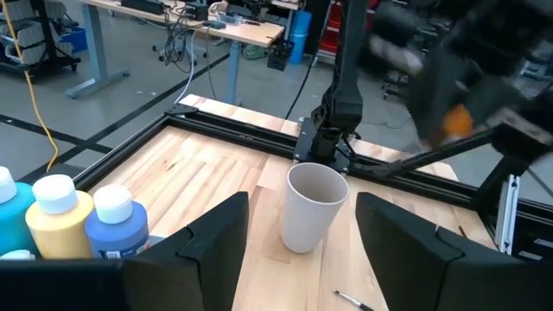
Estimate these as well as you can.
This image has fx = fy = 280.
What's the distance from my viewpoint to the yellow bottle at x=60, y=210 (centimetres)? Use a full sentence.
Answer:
Measured from the camera, the yellow bottle at x=60, y=210 is 23.3 cm away.
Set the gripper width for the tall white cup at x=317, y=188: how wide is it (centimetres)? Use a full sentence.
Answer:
From the image, the width of the tall white cup at x=317, y=188 is estimated at 7.1 cm.
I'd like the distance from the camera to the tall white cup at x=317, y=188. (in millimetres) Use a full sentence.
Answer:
From where the picture was taken, the tall white cup at x=317, y=188 is about 407 mm away.
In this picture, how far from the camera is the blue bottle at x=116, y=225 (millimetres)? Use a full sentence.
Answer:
The camera is separated from the blue bottle at x=116, y=225 by 237 mm.
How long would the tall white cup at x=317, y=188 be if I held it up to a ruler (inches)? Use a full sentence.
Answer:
A ruler laid along the tall white cup at x=317, y=188 would read about 4.9 in.
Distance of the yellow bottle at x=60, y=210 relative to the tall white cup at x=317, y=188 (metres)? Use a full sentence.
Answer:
Measured in 3D, the distance from the tall white cup at x=317, y=188 to the yellow bottle at x=60, y=210 is 0.296 m.
